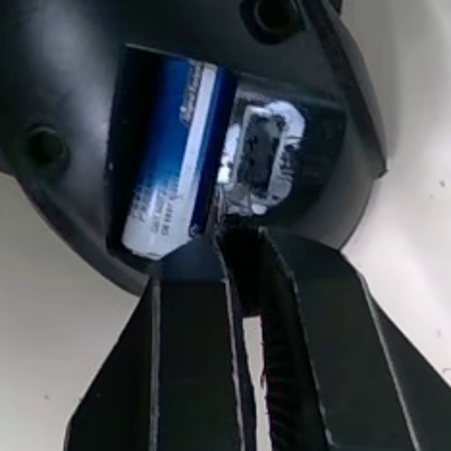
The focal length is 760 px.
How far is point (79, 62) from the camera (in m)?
0.118
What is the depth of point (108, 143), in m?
0.121
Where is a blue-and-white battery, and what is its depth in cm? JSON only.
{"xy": [195, 89], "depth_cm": 12.1}
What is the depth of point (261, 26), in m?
0.115
